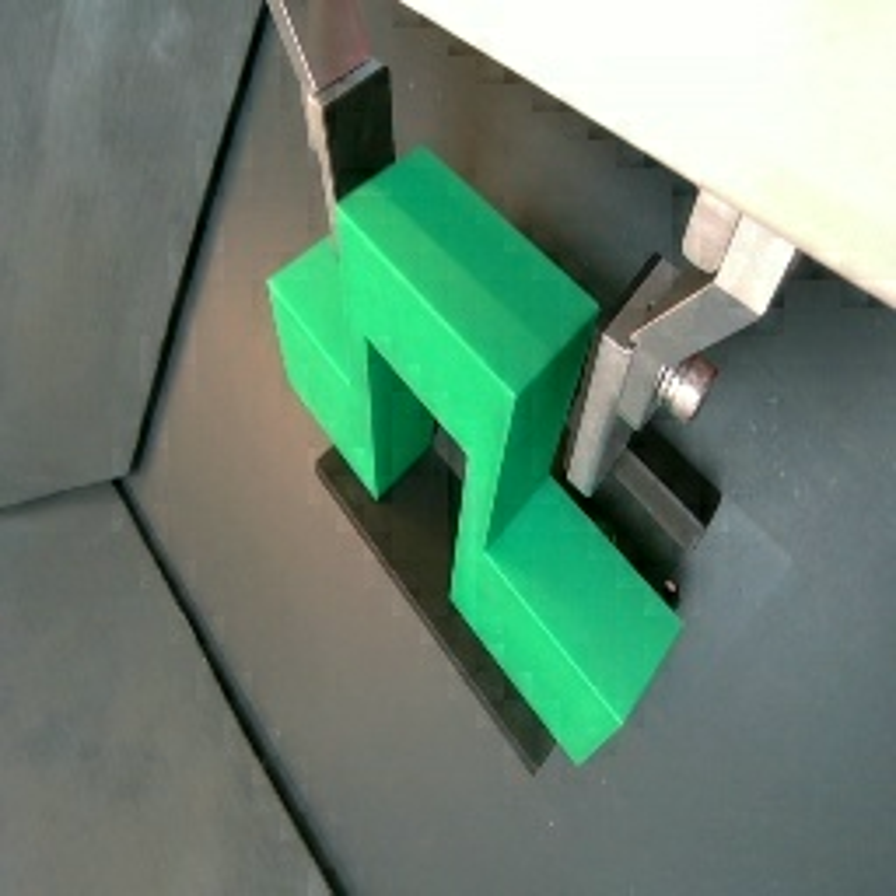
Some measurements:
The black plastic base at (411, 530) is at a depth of 21.1 centimeters.
